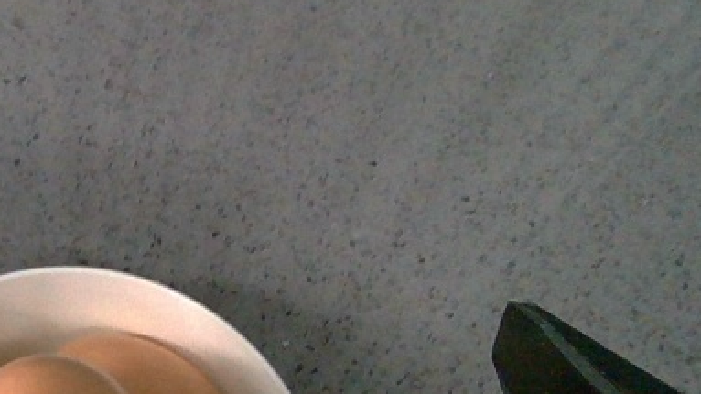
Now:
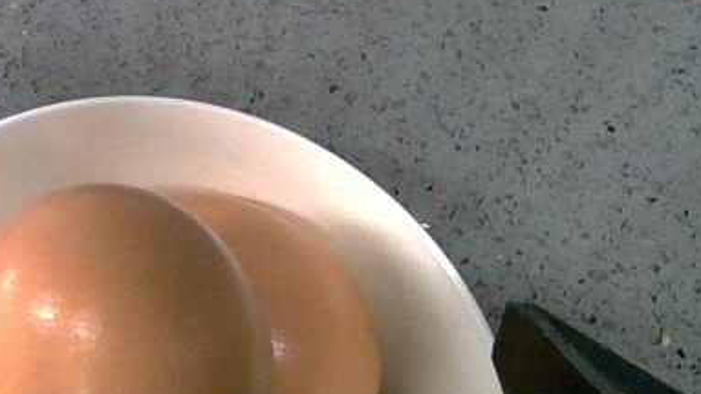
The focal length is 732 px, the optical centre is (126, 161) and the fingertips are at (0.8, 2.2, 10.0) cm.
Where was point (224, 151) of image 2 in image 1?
[129, 307]
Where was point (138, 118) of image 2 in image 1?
[65, 281]
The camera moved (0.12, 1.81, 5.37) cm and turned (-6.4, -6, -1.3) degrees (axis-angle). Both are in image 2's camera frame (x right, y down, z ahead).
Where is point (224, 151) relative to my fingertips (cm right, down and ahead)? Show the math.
Match in image 1: (129, 307)
Lens distortion: small
With the camera's turn undone = (129, 307) rotated by (6.4, 6, 1.3) degrees = (203, 225)
Parallax in y = 225 − 151 = 74 px
Pixels from centre = 225 − 161 = 64 px
Depth = (focal length × move down − pixels from centre × move ahead) / parallax = (732 × 1.81 − 64 × 5.37) / 74 = (1324.92 − 343.68) / 74 = 981.24 / 74 = 13.3 cm
Right of the camera = (x − centre x) × depth / focal length = (224 − 126) × 13.3 / 732 = 1.8 cm
Down from the camera = (y − centre y) × depth / focal length = (151 − 161) × 13.3 / 732 = -0.2 cm
From the fingertips = (right, down, depth) − fingertips = (1.8, -0.2, 13.3) − (0.8, 2.2, 10.0) = (1.0, -2.4, 3.3) cm
Would closing now pinch that exact spot? no
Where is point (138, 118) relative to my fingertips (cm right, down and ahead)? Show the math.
Match in image 1: (65, 281)
Lens distortion: small
With the camera's turn undone = (65, 281) rotated by (6.4, 6, 1.3) degrees = (140, 197)
Parallax in y = 197 − 118 = 79 px
Pixels from centre = 197 − 161 = 36 px
Depth = (focal length × move down − pixels from centre × move ahead) / parallax = (732 × 1.81 − 36 × 5.37) / 79 = (1324.92 − 193.32) / 79 = 1131.6 / 79 = 14.3 cm
Right of the camera = (x − centre x) × depth / focal length = (138 − 126) × 14.3 / 732 = 0.2 cm
Down from the camera = (y − centre y) × depth / focal length = (118 − 161) × 14.3 / 732 = -0.8 cm
From the fingertips = (right, down, depth) − fingertips = (0.2, -0.8, 14.3) − (0.8, 2.2, 10.0) = (-0.6, -3.0, 4.3) cm
Would closing now pinch that exact spot? no
